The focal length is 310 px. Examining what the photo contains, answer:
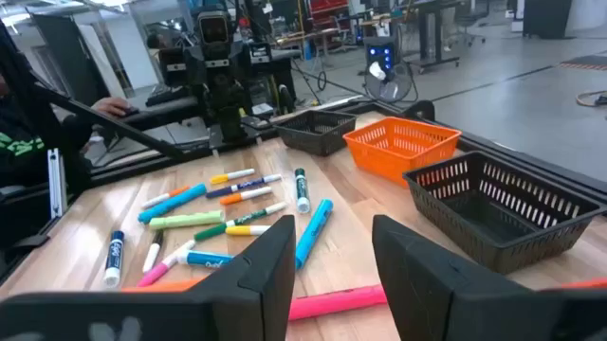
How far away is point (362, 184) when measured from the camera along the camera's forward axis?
1.578ft

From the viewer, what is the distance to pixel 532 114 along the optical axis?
2646mm

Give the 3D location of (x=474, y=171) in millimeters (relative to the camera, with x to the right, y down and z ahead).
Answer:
(219, 0, 393)

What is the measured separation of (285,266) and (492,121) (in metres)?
3.105

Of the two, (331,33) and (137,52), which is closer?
(137,52)

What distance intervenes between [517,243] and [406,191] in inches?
7.55

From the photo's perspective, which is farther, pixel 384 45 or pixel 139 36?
pixel 139 36

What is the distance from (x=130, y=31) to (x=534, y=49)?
228.48 inches

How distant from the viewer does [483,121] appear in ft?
8.886

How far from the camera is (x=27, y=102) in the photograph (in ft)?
1.957

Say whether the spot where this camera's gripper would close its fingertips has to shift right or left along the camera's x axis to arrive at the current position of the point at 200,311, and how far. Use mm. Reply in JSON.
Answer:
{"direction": "left", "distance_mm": 23}

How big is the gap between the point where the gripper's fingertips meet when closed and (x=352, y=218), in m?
0.307

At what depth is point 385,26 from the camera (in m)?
3.949

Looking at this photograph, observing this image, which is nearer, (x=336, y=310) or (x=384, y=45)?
(x=336, y=310)

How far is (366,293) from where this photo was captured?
0.279 meters

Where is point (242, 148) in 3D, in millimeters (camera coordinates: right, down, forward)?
(-149, -57, 737)

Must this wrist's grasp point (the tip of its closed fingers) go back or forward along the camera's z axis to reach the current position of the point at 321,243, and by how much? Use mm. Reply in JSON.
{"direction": "forward", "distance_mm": 266}

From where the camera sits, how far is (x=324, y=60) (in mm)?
5005

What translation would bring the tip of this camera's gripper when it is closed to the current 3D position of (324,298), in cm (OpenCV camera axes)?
(0.8, 9.8, 17.2)

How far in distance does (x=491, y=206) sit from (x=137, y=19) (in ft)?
16.719

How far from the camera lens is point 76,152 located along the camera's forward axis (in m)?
0.665

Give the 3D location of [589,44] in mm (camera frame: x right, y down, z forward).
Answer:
(3806, -1701, 4077)

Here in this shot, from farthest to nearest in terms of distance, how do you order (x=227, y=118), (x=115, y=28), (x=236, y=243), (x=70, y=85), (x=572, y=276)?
(x=115, y=28) > (x=70, y=85) > (x=227, y=118) > (x=236, y=243) > (x=572, y=276)

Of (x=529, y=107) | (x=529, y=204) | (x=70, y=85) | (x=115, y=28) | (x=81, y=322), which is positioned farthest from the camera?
(x=115, y=28)

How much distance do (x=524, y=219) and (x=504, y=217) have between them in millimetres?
21

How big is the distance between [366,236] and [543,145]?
2.421 metres

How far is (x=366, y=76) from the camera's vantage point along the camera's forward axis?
3669 millimetres
